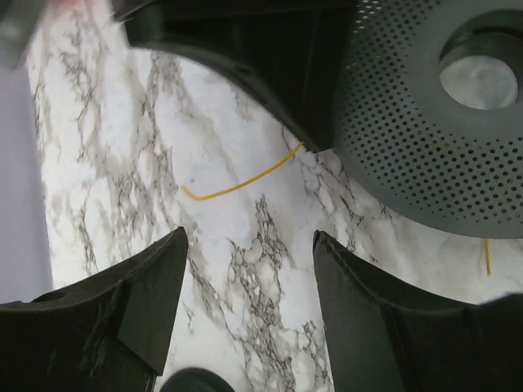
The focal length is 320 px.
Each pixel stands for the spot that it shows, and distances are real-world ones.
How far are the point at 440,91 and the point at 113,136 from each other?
34.6cm

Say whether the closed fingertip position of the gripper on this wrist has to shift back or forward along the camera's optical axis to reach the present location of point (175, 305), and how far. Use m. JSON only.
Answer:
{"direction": "back", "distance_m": 0.021}

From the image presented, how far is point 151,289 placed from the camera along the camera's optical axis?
103 mm

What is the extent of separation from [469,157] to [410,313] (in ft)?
0.524

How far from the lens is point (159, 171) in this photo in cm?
35.6

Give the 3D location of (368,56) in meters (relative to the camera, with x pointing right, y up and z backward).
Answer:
(0.067, 0.092, -0.204)

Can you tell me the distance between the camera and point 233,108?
31.7 cm

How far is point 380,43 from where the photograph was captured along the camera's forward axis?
0.652 ft

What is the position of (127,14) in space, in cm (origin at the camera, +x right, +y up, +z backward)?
(-5.4, 7.4, -12.6)

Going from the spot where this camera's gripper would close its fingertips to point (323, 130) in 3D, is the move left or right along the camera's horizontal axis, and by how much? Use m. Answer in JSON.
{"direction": "right", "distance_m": 0.042}

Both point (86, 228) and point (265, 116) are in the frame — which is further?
point (86, 228)

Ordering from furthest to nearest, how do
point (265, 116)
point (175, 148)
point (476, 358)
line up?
point (175, 148) → point (265, 116) → point (476, 358)

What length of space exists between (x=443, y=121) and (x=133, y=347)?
19.2cm

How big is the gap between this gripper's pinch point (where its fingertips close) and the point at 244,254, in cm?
16.7

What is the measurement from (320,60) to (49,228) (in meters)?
0.435

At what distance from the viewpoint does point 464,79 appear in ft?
0.781

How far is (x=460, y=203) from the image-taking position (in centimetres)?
18.2

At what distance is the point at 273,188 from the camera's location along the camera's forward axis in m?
0.300

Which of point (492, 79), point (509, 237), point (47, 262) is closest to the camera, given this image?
point (509, 237)

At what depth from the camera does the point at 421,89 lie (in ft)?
0.622

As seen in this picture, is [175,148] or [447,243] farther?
[175,148]

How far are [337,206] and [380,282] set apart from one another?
7.54 inches

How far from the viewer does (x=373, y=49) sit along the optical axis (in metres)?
0.201

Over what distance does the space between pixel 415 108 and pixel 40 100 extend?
0.482m

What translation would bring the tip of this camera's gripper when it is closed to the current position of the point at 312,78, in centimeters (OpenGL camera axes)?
(3.2, 8.2, -1.7)

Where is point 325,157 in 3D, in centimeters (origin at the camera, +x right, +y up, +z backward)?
(5.4, 3.7, -28.0)

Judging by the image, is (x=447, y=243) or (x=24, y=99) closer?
(x=447, y=243)
